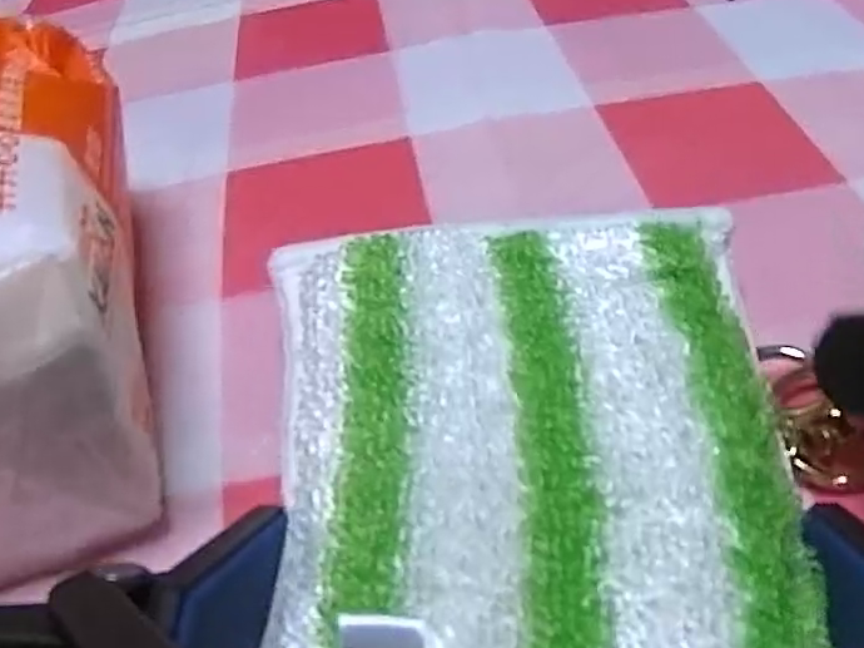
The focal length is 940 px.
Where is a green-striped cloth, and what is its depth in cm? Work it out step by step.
Position in the image: (532, 451)
Edge pixels: (284, 487), (796, 503)
Size in the image = sqrt((796 - 284)**2 + (503 - 487)**2) = 512 px
True size ~ 7.7 cm
Distance from the camera = focal length * true size / size in the image = 940 * 7.7 / 512 = 14.1 cm
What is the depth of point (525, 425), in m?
0.144
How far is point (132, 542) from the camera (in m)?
0.156
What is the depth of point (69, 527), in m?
0.146
